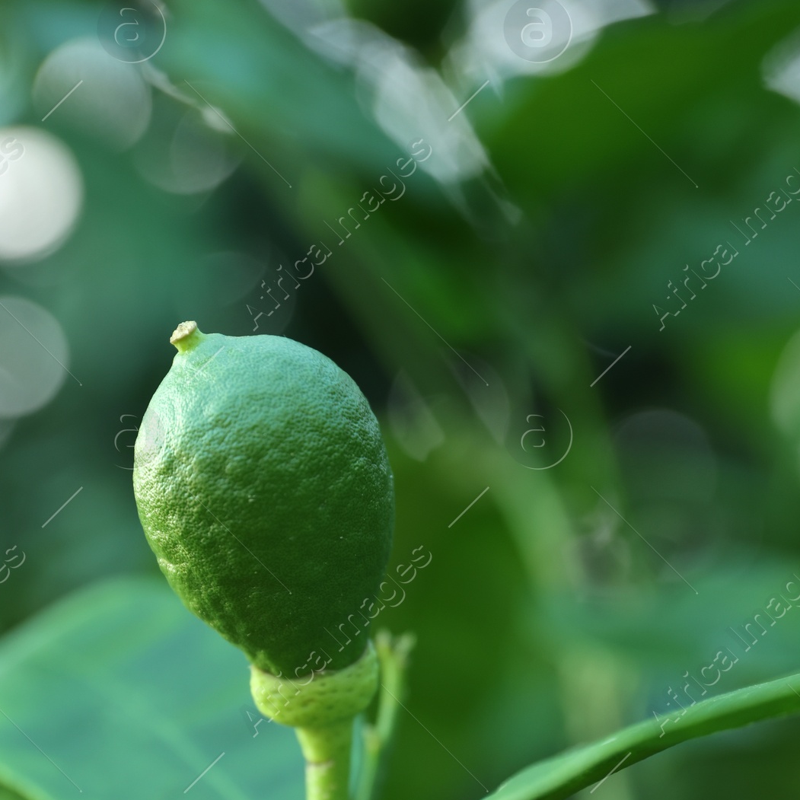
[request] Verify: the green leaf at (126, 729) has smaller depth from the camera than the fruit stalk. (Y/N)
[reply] N.
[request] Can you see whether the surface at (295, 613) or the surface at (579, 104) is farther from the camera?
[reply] For the surface at (295, 613) versus the surface at (579, 104), the deeper object is the surface at (579, 104).
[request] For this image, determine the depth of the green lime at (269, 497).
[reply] The estimated depth of the green lime at (269, 497) from the camera is 6.3 in.
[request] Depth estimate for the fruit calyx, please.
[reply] The z-distance from the camera to the fruit calyx is 6.8 in.
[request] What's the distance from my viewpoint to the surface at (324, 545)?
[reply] From the lens, the surface at (324, 545) is about 6.4 in away.
